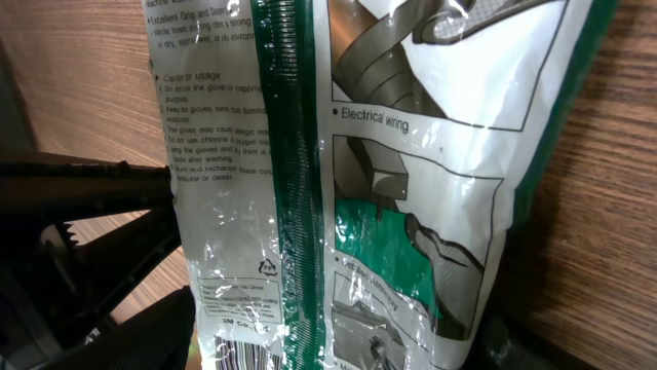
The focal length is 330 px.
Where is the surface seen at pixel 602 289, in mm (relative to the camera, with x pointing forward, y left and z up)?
(73, -61, -23)

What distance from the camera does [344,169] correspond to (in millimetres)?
93

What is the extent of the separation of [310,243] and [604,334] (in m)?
0.08

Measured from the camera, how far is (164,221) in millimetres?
145

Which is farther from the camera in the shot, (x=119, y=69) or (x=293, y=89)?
(x=119, y=69)

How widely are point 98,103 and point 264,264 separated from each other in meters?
0.17

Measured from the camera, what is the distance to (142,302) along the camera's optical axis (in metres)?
0.30

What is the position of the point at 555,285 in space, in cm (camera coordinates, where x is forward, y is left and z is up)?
(7.8, -5.5, -2.4)

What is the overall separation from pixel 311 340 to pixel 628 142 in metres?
0.11

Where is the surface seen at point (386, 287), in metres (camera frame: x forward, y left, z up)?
(0.094, -0.017, -0.029)

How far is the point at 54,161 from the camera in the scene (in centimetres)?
12.2

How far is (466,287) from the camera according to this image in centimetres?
7.6

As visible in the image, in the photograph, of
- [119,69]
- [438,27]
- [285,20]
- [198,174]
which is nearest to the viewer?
[438,27]

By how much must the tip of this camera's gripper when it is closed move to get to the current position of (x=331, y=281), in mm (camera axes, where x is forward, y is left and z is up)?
(16, -2, 3)

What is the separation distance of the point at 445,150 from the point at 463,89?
0.01 meters

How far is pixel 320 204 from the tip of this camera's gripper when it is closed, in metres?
0.03

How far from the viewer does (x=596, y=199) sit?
0.07 m

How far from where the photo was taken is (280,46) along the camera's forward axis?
0.09 metres

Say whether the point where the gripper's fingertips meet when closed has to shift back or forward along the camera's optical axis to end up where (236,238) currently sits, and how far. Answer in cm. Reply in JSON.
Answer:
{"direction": "forward", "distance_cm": 3.4}

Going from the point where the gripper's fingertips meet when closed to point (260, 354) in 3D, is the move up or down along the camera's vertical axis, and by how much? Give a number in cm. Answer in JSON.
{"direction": "down", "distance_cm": 3.7}

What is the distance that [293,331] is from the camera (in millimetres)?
131

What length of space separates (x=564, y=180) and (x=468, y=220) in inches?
0.86

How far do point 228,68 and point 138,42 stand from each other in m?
0.09

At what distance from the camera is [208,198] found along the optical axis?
127 millimetres

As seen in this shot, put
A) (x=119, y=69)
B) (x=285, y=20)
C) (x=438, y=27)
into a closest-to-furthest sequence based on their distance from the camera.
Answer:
1. (x=438, y=27)
2. (x=285, y=20)
3. (x=119, y=69)

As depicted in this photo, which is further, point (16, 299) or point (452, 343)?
point (16, 299)
